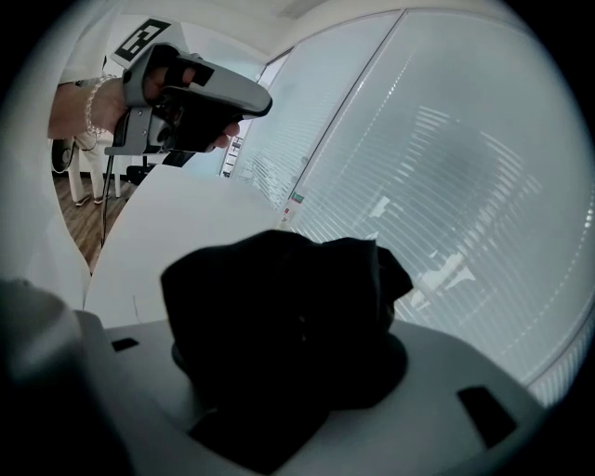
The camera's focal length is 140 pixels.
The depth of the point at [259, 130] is 98 cm.
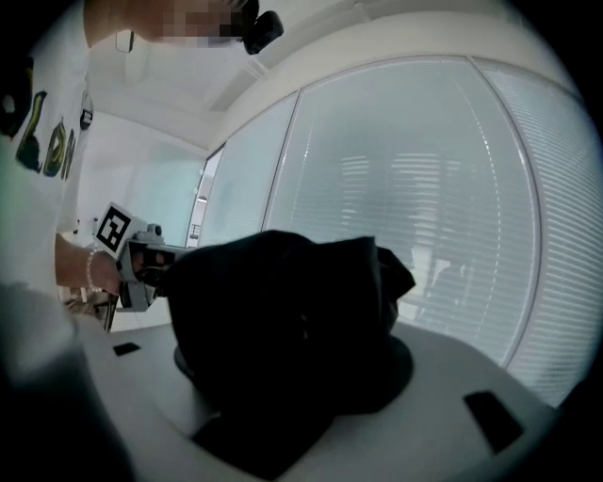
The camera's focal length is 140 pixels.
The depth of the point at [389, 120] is 40 cm.
